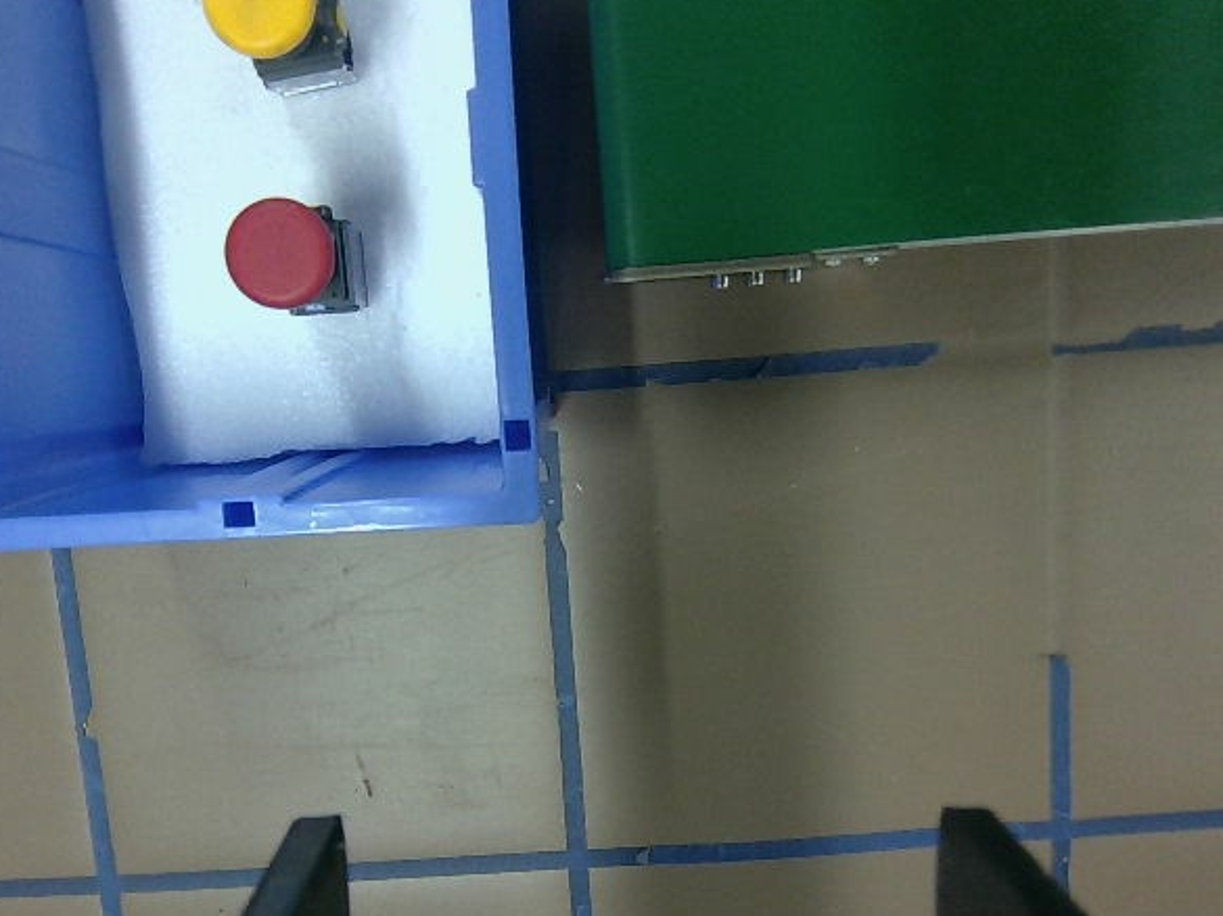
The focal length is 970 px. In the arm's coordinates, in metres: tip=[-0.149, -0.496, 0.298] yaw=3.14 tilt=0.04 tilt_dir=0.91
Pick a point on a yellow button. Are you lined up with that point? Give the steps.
Yellow button: pixel (264, 21)
Spot straight below the gripper: (601, 527)
Gap right in the picture ≈ -0.117 m
Gap up in the picture ≈ 0.196 m
Picture right, in the arm's axes = (cos(yaw), sin(yaw)) = (cos(3.14), sin(3.14)) = (-1.000, 0.002)
Picture up, in the arm's axes = (-sin(yaw), cos(yaw)) = (-0.002, -1.000)
Move = gap right × picture right + gap up × picture up = -0.117 × (-1.000, 0.002) + 0.196 × (-0.002, -1.000) = (0.117, -0.196) m
Goal = tip + move = (-0.149, -0.496) + (0.117, -0.196) = (-0.032, -0.692) m
Length of the move = √(0.117² + (-0.196)²) = 0.228 m
Lined up (within 0.02 m)? 0.228 ≥ 0.02, so no
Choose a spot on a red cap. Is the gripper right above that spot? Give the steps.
Red cap: pixel (283, 245)
Spot straight below the gripper: (601, 527)
Gap right in the picture ≈ -0.115 m
Gap up in the picture ≈ 0.121 m
Picture right, in the arm's axes = (cos(yaw), sin(yaw)) = (cos(3.14), sin(3.14)) = (-1.000, 0.002)
Picture up, in the arm's axes = (-sin(yaw), cos(yaw)) = (-0.002, -1.000)
Move = gap right × picture right + gap up × picture up = -0.115 × (-1.000, 0.002) + 0.121 × (-0.002, -1.000) = (0.115, -0.121) m
Goal = tip + move = (-0.149, -0.496) + (0.115, -0.121) = (-0.034, -0.617) m
Length of the move = √(0.115² + (-0.121)²) = 0.167 m
Lined up (within 0.02 m)? 0.167 ≥ 0.02, so no
